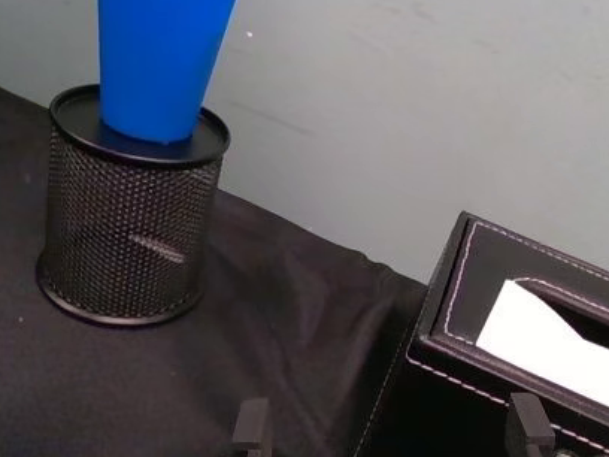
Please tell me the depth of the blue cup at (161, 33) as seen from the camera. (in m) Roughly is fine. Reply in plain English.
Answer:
Along the camera's viewing axis, the blue cup at (161, 33) is 0.25 m out.
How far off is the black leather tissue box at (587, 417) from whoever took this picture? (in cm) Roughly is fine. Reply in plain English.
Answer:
In camera coordinates, the black leather tissue box at (587, 417) has a depth of 19 cm.
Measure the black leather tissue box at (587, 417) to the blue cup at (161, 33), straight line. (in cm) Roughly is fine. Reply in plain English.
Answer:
The straight-line distance between the black leather tissue box at (587, 417) and the blue cup at (161, 33) is 22 cm.
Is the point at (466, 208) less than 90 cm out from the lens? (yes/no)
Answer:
yes
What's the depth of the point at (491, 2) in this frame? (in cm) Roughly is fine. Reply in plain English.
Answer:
The depth of the point at (491, 2) is 60 cm.
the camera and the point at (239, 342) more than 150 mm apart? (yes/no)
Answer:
yes
